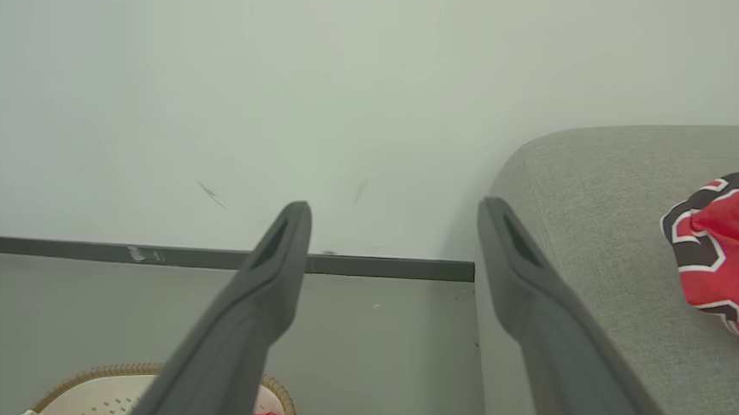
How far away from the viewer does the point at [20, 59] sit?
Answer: Approx. 611 millimeters
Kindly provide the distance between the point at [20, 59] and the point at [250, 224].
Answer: Approx. 425 millimeters
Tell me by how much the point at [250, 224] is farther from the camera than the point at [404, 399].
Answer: Approx. 156 millimeters
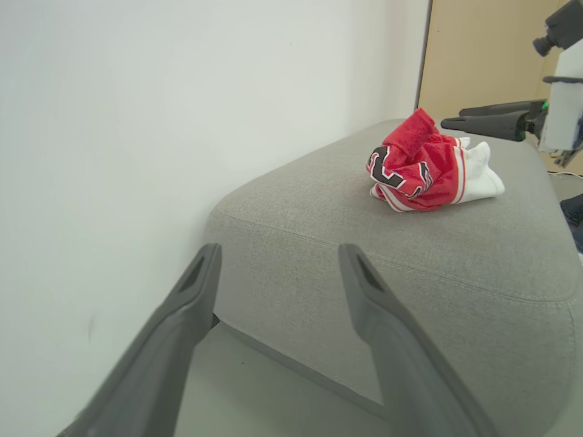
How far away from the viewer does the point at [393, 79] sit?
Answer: Approx. 1344 millimeters
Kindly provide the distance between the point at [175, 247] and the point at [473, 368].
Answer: Approx. 493 millimeters
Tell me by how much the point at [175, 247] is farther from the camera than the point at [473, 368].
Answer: Approx. 244 millimeters
